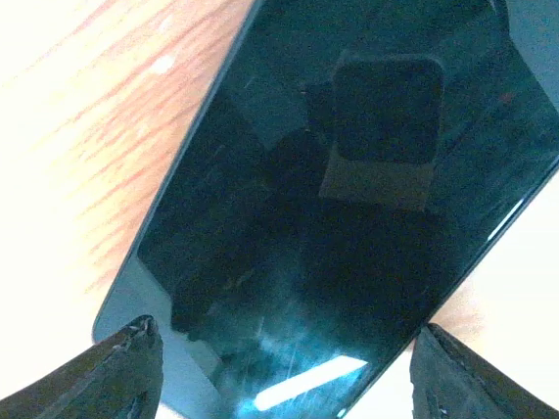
By my estimate, the spot at 487,61 is seventy-six millimetres from the camera.
By my estimate, the spot at 218,258 is ninety-seven millimetres from the camera.
By my estimate, the spot at 299,292 is ninety-six millimetres from the camera.
By my estimate, the spot at 432,167 is eighty-two millimetres from the camera.
